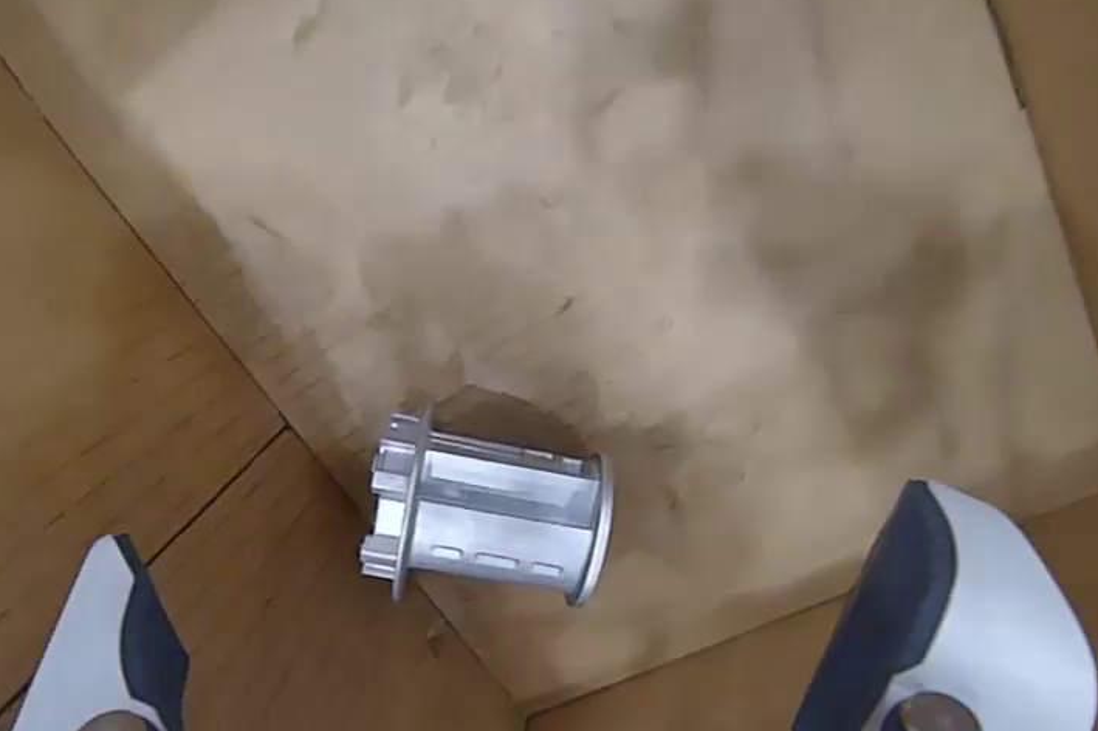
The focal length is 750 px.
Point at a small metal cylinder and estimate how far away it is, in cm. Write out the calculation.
Position in the image: (471, 508)
Edges: (375, 496), (609, 531)
Span in pixels = sqrt((609 - 375)^2 + (531 - 496)^2) = 237 px
True span ≈ 6.4 cm
Depth = focal length * true span / span in pixels = 750 * 6.4 / 237 = 20.3 cm
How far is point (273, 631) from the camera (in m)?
0.20
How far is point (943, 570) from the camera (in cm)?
8.8
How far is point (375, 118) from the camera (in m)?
0.19
